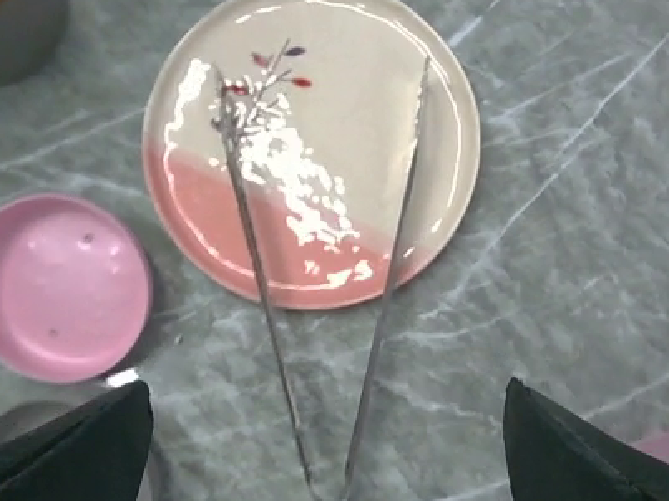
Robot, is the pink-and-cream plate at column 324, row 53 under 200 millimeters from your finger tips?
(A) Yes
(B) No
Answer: B
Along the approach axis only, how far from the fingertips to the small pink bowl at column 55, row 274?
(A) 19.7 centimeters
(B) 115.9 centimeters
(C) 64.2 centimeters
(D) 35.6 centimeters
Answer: A
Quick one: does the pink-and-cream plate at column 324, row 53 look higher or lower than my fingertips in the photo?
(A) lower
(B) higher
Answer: B
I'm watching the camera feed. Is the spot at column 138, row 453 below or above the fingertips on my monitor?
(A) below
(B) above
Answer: A
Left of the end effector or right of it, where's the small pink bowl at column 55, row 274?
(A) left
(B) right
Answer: A
